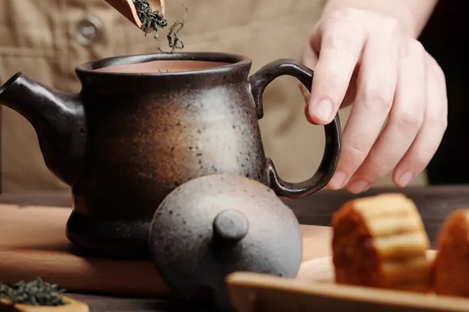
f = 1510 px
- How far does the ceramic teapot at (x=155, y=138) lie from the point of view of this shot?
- 72.1cm
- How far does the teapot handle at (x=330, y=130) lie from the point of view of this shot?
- 77.1cm
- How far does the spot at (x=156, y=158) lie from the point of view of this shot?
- 72.0cm
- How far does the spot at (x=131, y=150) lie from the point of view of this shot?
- 72.3cm
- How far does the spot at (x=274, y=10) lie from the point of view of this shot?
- 107.0cm
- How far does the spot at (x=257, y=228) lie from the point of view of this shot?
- 66.4cm
